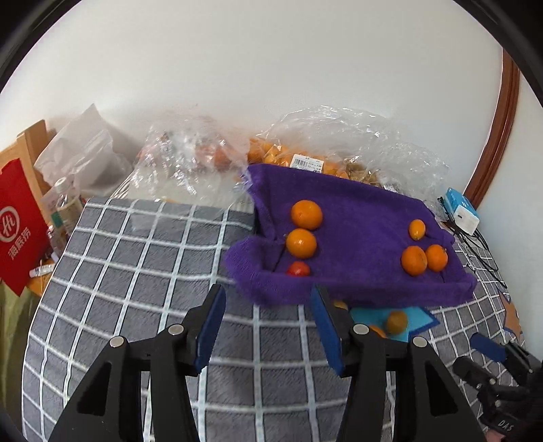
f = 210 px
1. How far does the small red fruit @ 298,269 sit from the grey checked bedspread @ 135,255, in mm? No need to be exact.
173
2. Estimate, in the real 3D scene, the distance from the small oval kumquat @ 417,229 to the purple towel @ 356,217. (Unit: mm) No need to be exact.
112
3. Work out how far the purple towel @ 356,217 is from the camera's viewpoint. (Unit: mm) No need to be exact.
302
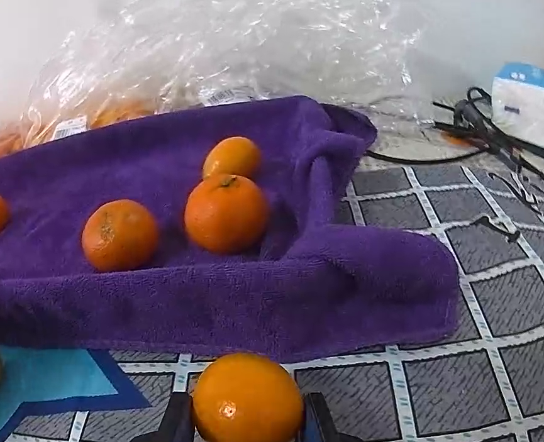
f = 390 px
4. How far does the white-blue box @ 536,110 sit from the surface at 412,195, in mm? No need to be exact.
188
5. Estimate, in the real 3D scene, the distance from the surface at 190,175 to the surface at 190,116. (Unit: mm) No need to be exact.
63
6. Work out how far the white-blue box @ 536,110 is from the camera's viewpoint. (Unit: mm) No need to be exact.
284
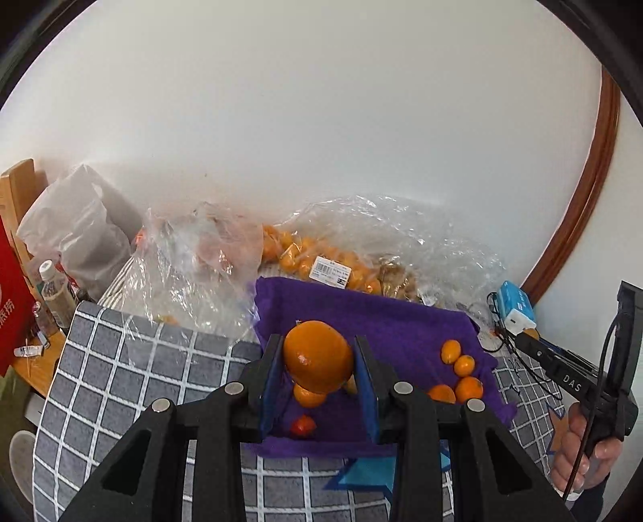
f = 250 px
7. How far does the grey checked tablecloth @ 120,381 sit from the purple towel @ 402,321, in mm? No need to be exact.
377
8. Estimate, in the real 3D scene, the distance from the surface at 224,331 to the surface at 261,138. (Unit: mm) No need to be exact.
300
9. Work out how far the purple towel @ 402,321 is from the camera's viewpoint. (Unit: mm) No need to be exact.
354
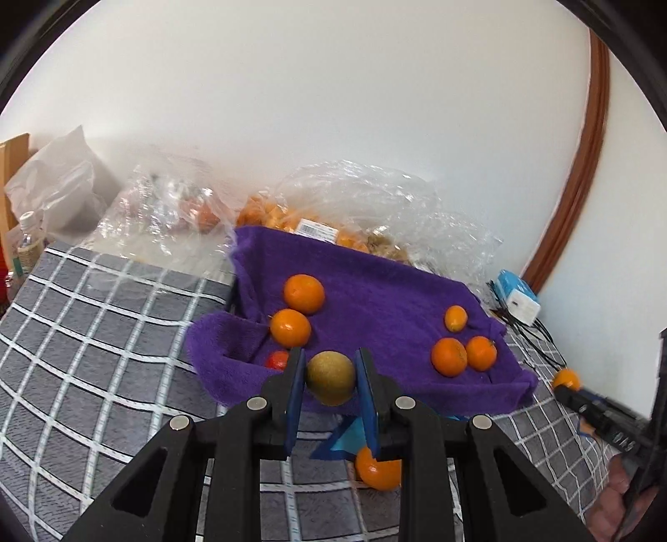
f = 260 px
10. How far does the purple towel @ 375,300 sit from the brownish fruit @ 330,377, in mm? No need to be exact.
215
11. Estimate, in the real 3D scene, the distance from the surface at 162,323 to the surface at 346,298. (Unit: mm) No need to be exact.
194
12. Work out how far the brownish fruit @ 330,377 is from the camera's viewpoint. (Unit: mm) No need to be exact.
105
